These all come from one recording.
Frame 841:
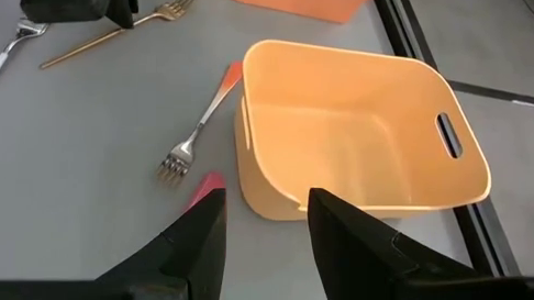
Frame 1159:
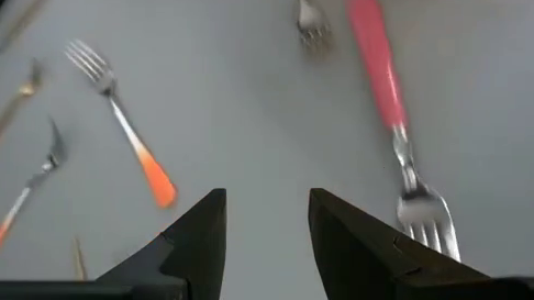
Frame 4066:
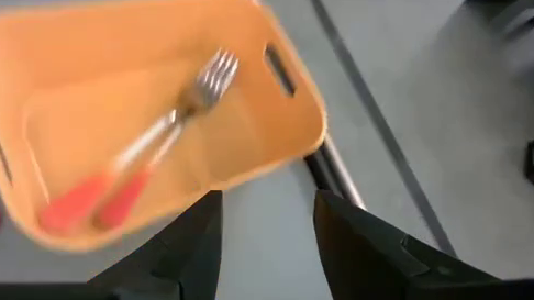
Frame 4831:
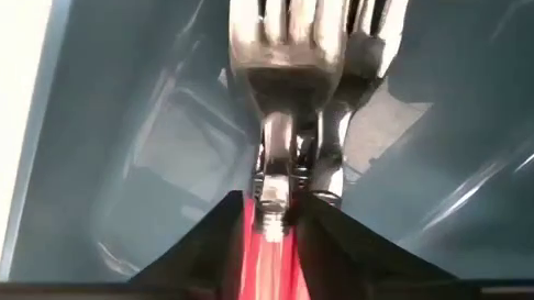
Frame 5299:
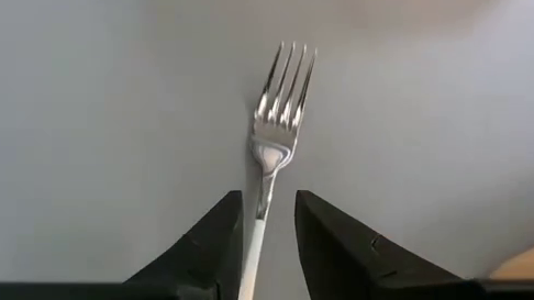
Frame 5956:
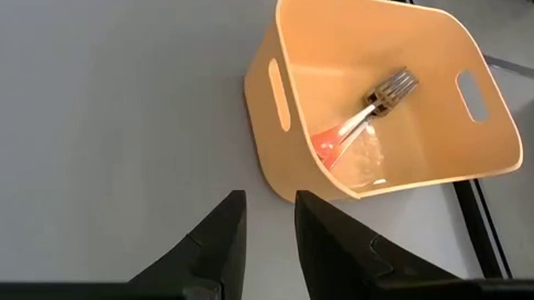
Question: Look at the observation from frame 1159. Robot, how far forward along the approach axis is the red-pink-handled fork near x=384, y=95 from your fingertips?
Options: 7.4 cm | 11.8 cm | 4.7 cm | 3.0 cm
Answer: 11.8 cm

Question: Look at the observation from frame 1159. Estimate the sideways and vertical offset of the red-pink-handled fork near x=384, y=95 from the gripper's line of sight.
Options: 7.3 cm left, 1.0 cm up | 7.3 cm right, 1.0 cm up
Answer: 7.3 cm right, 1.0 cm up

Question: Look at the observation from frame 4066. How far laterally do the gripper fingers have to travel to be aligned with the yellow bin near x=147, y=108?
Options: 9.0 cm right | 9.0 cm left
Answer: 9.0 cm left

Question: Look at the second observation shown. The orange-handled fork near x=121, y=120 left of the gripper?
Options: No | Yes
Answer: Yes

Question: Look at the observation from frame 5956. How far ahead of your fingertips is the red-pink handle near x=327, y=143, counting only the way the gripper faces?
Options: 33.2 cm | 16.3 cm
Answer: 16.3 cm

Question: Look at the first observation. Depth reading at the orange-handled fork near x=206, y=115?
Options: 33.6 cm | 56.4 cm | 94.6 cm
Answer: 33.6 cm

